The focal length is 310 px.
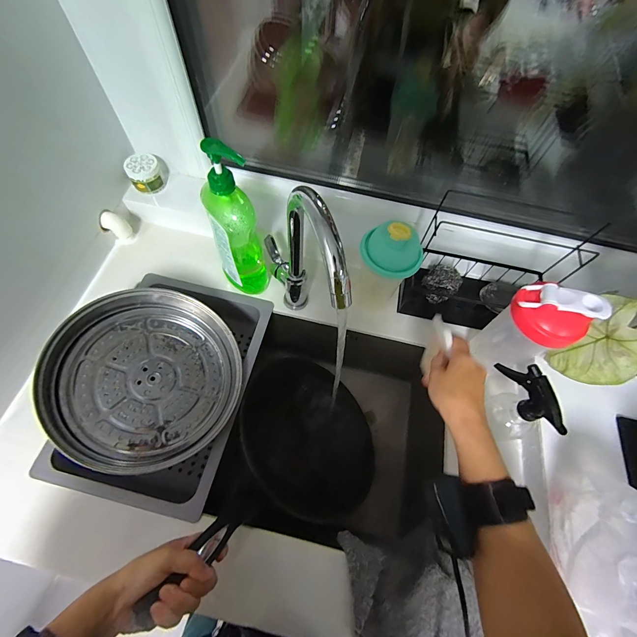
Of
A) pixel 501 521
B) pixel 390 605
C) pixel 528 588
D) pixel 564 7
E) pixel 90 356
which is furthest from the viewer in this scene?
pixel 564 7

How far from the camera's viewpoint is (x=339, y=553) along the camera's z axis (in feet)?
1.53

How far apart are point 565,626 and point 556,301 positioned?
12.76 inches

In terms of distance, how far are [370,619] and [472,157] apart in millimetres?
898

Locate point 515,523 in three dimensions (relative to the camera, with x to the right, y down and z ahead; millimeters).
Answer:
(181, 189, 289)

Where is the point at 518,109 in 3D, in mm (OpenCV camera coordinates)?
(487, -508, 766)

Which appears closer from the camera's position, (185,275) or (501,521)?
(501,521)

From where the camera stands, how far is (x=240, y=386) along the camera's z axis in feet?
1.76

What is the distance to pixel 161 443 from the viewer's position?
493 millimetres

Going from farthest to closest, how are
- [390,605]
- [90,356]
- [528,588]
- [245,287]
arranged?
[245,287] > [90,356] > [390,605] > [528,588]

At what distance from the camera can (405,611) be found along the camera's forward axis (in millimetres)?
420

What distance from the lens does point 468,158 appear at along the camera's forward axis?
748mm

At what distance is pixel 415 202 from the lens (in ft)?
2.16

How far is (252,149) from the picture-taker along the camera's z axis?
28.58 inches

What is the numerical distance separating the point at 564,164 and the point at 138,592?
107.2cm

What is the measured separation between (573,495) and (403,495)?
303 millimetres

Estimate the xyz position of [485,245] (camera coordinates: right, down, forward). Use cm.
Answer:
(34.9, -15.3, 65.7)

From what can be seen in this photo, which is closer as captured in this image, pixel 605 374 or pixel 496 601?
pixel 496 601

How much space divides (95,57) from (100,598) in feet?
2.48

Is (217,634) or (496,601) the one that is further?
(217,634)

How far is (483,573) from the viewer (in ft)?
0.94

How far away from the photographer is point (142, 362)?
52.1 cm

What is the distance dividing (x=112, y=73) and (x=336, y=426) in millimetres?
780
